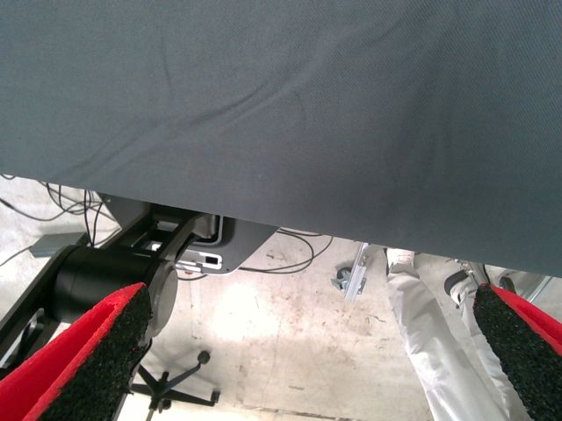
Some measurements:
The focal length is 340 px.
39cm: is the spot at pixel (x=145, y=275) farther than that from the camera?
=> Yes.
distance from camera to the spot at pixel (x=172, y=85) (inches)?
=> About 7.7in.
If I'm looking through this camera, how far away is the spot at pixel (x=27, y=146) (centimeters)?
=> About 22.3cm.
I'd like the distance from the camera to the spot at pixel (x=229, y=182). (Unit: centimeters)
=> About 22.9cm.
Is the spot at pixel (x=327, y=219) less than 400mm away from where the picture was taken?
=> Yes.
